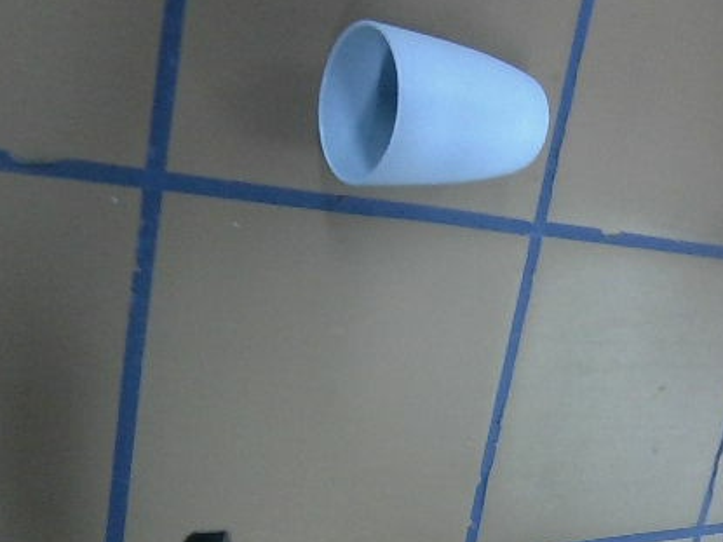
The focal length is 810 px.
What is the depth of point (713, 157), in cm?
58.0
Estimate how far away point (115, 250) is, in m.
0.395
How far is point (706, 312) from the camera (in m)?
0.611
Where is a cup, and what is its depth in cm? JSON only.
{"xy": [417, 108], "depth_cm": 37.5}
